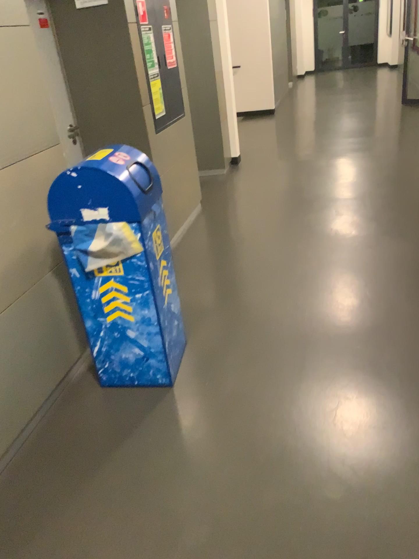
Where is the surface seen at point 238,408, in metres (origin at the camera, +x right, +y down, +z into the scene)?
(0.13, 0.58, 2.02)

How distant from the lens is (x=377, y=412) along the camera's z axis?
190cm

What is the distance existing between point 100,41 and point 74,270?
5.93ft

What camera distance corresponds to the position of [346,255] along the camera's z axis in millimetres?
3148

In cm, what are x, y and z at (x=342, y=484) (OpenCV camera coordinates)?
(47, 74, 163)

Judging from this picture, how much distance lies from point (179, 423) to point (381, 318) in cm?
122

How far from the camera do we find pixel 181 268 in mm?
3289

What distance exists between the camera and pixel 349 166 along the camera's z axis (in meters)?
4.99

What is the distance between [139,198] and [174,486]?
3.65ft

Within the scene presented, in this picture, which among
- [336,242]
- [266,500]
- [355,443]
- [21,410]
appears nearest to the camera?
[266,500]

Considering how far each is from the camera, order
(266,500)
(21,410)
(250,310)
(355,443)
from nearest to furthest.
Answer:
(266,500) < (355,443) < (21,410) < (250,310)

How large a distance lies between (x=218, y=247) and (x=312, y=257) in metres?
0.73

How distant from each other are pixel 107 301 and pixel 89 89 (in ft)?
5.96

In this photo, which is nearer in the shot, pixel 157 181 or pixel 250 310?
pixel 157 181

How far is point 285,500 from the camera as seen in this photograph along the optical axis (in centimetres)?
160

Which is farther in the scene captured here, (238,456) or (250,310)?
(250,310)

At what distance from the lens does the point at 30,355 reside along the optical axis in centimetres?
203

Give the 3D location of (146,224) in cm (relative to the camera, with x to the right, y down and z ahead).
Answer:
(-26, -20, 193)

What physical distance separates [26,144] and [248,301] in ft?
4.85

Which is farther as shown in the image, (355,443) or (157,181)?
(157,181)

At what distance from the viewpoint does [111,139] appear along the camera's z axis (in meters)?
3.34

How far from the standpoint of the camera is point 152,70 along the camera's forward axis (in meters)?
3.37

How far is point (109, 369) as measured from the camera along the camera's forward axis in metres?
2.24
